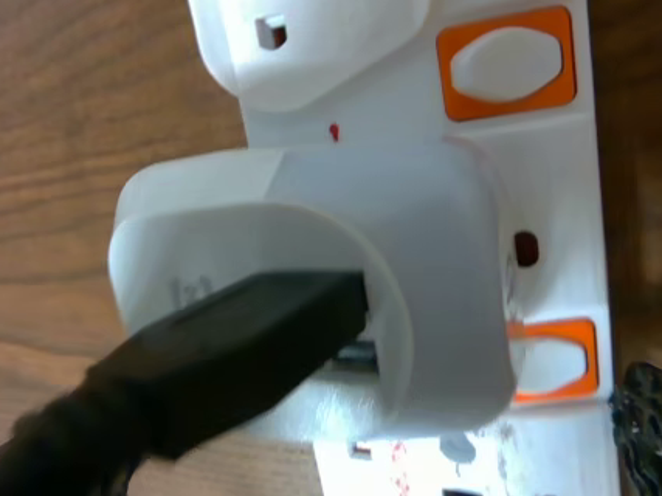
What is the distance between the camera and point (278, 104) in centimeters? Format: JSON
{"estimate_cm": 9.6}
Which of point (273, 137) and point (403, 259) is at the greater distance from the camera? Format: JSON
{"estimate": "point (273, 137)"}
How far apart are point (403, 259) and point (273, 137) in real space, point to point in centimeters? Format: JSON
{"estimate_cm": 4.9}
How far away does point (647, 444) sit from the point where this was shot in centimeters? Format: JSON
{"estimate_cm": 8.3}
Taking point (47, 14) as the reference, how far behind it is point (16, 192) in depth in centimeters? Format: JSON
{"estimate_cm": 3.0}
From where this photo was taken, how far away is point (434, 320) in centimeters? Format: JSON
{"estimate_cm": 6.3}
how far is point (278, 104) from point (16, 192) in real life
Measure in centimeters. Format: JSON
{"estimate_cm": 13.6}
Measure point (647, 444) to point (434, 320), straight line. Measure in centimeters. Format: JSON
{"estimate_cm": 5.1}
